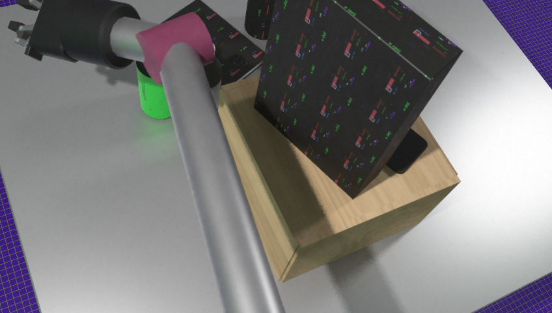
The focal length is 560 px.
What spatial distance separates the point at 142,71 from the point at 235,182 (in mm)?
426

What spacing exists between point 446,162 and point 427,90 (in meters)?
0.28

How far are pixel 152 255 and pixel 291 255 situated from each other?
0.22 meters

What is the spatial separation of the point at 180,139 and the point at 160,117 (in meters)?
0.43

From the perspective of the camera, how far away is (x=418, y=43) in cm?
52.9

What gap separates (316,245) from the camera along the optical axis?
2.378 feet

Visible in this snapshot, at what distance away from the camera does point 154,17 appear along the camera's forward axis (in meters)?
1.04

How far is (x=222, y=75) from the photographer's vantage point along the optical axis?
986 millimetres

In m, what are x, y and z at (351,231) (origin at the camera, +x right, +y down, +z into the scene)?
(0.101, 0.099, 0.746)

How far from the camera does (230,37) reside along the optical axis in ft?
3.37

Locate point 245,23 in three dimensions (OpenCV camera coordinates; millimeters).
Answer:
(-58, -249, 1047)

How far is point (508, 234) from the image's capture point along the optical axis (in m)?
0.94

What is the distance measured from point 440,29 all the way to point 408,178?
489 millimetres

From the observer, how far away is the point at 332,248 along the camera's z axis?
0.79m

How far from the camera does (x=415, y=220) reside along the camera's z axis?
0.88 metres

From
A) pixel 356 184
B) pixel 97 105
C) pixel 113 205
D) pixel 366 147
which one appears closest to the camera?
pixel 366 147

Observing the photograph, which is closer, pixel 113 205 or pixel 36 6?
pixel 36 6

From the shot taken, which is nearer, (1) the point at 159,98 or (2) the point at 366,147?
(2) the point at 366,147

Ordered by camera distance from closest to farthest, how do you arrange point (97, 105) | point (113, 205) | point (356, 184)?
point (356, 184) → point (113, 205) → point (97, 105)

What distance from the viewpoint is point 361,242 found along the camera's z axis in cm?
84.1

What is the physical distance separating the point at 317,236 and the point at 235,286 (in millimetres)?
308

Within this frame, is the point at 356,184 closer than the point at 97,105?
Yes

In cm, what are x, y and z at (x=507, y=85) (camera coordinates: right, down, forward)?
(45.1, -13.8, 109.1)
